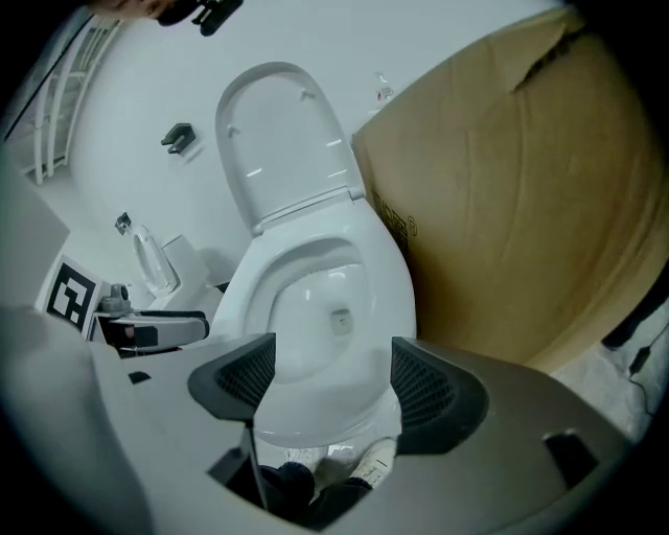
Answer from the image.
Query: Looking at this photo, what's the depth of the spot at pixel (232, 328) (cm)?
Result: About 22.6 cm.
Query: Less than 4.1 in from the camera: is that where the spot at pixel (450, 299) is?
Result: Nope.
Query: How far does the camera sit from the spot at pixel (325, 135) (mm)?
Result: About 388 mm.
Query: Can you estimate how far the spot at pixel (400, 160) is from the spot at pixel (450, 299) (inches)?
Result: About 8.0 in.
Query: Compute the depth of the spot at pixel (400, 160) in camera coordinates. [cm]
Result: About 19.9 cm.
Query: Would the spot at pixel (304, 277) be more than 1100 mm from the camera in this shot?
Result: Nope.
